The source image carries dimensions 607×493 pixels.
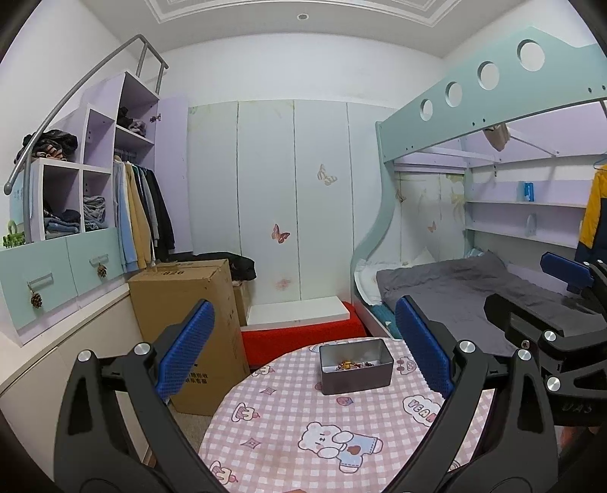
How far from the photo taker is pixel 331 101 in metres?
1.508

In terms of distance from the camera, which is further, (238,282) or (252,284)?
(252,284)

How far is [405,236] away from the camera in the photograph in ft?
5.502

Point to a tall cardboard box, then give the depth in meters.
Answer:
[165,302], 0.821 meters

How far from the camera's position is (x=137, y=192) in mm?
1019

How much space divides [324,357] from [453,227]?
178.2 centimetres

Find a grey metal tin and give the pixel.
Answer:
[356,366]

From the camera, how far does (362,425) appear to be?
0.953 ft

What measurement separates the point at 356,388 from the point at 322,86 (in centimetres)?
179.0

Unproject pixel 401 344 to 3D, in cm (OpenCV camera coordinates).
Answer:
(24.7, 28.4, 52.3)

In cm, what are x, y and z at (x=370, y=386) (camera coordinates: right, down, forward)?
(12.7, 30.0, 38.0)

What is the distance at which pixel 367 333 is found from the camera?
139.4 cm

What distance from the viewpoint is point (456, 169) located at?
1645 millimetres

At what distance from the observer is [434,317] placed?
952 mm

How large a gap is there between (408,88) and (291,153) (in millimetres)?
1191

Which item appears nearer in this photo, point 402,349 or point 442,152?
point 402,349

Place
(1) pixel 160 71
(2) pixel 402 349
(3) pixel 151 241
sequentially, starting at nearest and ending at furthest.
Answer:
(2) pixel 402 349 → (3) pixel 151 241 → (1) pixel 160 71

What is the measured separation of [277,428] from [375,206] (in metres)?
1.531

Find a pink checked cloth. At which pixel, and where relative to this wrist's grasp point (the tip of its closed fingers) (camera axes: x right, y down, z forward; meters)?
(288, 429), offset (-0.028, 0.295, 0.164)

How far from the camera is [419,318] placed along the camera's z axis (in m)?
0.089
